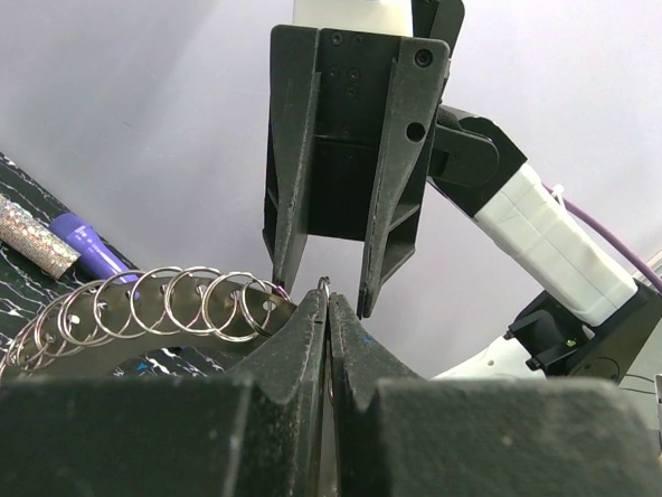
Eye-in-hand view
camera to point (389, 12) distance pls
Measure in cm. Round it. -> 20 cm.
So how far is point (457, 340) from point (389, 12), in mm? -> 613 mm.
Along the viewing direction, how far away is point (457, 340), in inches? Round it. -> 28 in.
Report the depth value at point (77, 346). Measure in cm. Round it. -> 13 cm.
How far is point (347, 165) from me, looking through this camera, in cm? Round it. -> 21 cm.
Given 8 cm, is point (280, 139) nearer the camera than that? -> No.
